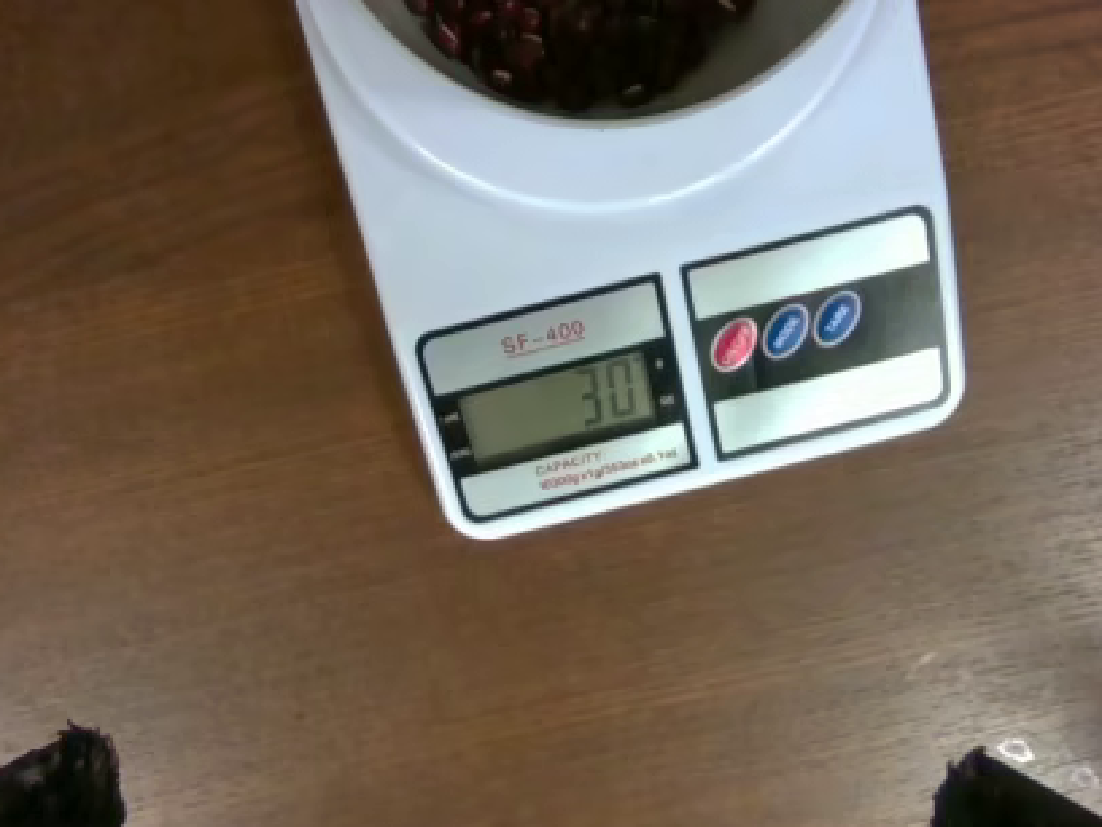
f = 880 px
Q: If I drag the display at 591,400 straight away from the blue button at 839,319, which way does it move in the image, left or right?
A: Left.
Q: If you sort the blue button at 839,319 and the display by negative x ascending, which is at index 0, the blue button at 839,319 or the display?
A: The blue button.
